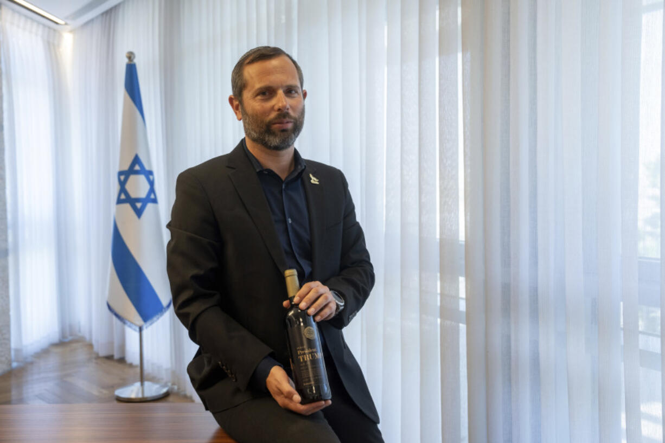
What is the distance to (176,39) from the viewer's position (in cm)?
415

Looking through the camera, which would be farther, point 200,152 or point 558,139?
point 200,152

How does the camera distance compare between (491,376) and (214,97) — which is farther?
(214,97)

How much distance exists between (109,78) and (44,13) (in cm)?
87

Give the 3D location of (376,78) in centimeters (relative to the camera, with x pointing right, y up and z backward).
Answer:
(21, 67, -254)

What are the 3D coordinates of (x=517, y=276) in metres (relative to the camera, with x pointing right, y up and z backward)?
(0.68, -0.20, -2.00)

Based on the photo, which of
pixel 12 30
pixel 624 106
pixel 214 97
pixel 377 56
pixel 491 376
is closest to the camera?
pixel 624 106

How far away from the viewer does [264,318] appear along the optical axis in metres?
1.56

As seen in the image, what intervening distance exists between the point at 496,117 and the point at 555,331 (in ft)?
2.64

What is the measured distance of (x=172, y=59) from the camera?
13.8 ft

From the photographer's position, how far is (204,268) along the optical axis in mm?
1500

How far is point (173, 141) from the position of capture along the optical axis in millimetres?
4199

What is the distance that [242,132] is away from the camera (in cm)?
345

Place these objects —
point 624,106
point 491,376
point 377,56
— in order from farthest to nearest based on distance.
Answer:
point 377,56
point 491,376
point 624,106

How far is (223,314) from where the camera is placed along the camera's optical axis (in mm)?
1479

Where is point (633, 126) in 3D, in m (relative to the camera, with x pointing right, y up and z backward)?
(0.93, 0.29, -1.69)

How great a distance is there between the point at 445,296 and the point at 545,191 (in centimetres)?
61

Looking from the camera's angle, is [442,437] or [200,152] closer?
[442,437]

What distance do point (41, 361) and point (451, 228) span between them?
4.41 meters

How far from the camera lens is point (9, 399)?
4039 millimetres

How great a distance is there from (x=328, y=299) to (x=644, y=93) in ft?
3.82

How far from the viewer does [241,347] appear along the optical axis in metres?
1.42

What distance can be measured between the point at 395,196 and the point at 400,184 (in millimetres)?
72
